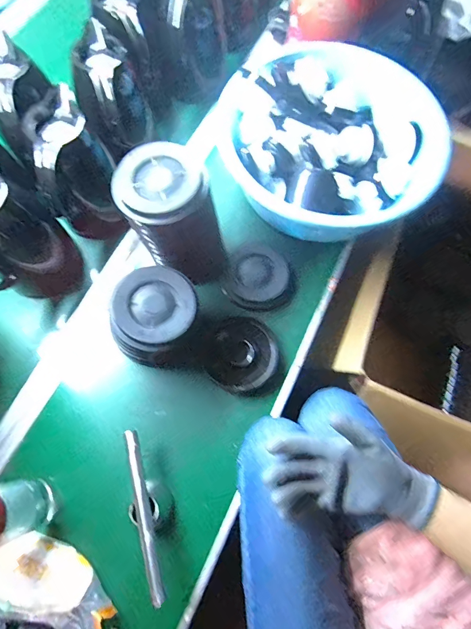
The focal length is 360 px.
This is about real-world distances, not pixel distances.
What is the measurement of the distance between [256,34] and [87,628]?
3.602ft

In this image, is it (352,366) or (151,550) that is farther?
(352,366)

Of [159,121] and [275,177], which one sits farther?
[159,121]

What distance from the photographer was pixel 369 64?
0.607 meters

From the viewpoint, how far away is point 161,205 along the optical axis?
0.455m

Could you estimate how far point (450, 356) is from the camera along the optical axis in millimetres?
895

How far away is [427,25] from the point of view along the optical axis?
66.3cm

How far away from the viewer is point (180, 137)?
739 mm

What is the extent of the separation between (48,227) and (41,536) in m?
0.430

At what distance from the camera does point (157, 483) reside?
52.4 cm

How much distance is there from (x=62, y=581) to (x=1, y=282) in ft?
1.341

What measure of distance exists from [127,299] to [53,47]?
0.698 m

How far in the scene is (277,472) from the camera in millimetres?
382

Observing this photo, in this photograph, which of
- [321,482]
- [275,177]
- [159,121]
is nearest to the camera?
[321,482]

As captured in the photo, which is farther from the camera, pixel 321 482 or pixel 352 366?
pixel 352 366

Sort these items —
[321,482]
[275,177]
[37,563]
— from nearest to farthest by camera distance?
[321,482] → [37,563] → [275,177]

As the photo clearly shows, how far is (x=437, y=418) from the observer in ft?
1.951

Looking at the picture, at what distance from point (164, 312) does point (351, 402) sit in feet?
0.924

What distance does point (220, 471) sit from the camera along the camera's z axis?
21.55 inches

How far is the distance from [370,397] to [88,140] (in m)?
0.597

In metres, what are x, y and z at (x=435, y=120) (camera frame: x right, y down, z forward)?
(0.332, -0.323, 0.599)

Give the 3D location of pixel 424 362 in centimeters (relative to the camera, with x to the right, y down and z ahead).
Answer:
(46.2, 11.7, 87.9)

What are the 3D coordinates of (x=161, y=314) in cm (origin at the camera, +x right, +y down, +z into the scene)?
(-10.0, 0.0, 48.8)
